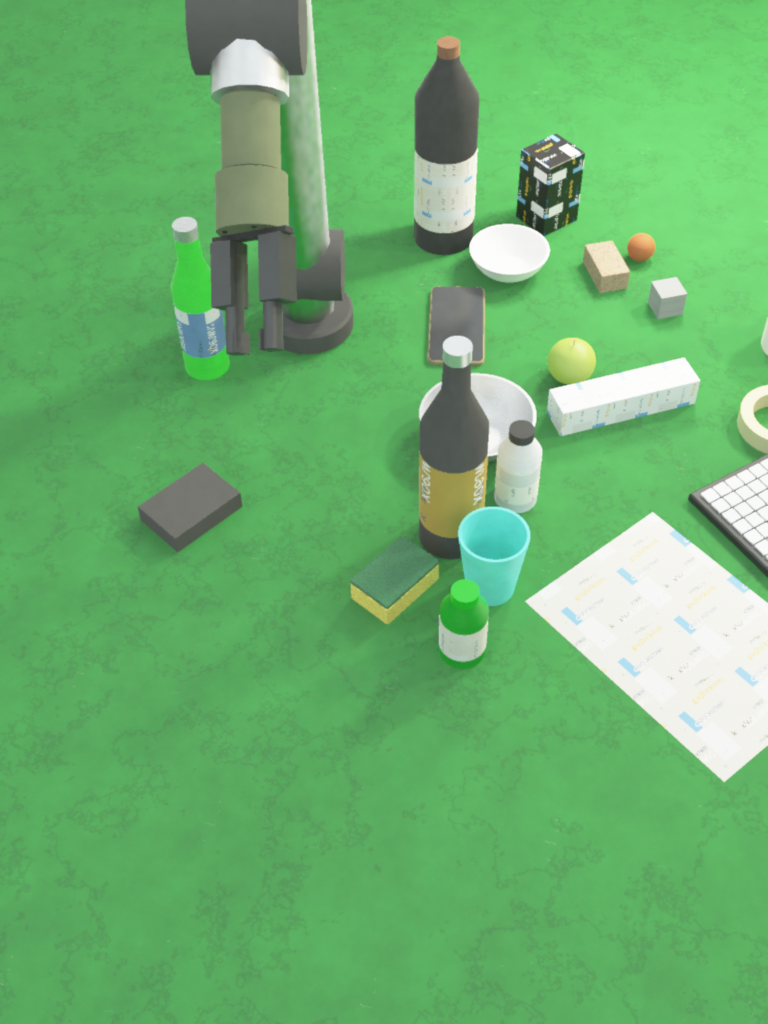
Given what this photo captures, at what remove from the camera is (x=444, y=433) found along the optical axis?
1343mm

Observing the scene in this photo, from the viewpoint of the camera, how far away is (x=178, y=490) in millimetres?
1531

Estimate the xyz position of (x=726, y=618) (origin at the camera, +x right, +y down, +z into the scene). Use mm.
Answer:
(386, 120, 1429)

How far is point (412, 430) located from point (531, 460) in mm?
211

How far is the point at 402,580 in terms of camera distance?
142.7cm

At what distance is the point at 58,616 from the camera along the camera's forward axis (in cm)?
144.5

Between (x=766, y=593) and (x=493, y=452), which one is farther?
(x=493, y=452)

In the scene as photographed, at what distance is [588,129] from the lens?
2.068 meters

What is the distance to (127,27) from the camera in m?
2.304

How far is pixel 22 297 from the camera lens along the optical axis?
5.949 ft

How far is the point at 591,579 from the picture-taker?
1.467 meters

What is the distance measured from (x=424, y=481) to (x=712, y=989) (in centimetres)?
59.3

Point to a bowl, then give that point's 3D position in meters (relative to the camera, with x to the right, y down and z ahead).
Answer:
(509, 252), at (0.184, -0.379, 1.852)

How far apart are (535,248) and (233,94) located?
30.32 inches

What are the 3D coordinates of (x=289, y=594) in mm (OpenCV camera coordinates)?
(-109, 95, 1460)

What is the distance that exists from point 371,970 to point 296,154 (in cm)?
89.9

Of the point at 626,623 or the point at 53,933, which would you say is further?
the point at 626,623
